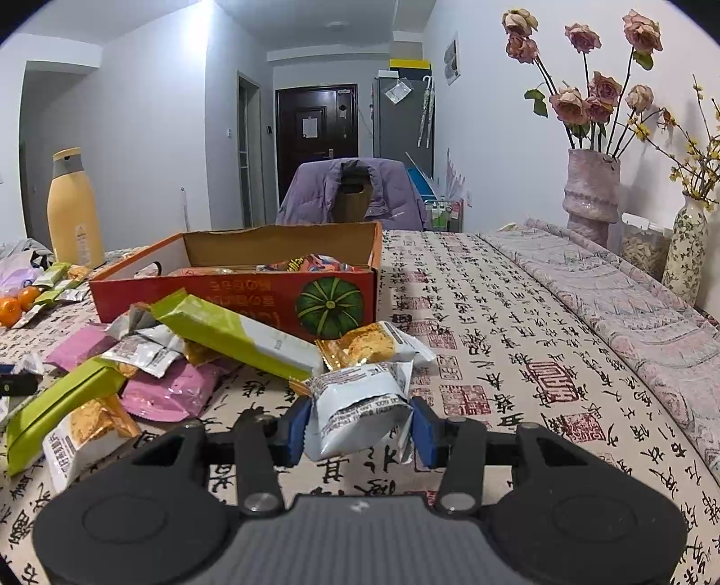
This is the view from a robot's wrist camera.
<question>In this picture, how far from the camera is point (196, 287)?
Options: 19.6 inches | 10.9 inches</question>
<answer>10.9 inches</answer>
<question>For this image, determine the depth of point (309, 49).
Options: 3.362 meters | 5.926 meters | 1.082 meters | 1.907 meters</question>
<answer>3.362 meters</answer>
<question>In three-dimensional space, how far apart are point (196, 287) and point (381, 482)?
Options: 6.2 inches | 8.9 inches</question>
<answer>8.9 inches</answer>
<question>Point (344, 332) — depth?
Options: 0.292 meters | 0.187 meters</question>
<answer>0.292 meters</answer>
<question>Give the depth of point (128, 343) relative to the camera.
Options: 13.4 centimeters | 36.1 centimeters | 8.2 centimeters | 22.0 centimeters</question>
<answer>22.0 centimeters</answer>
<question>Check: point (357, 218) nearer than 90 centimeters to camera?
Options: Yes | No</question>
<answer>No</answer>
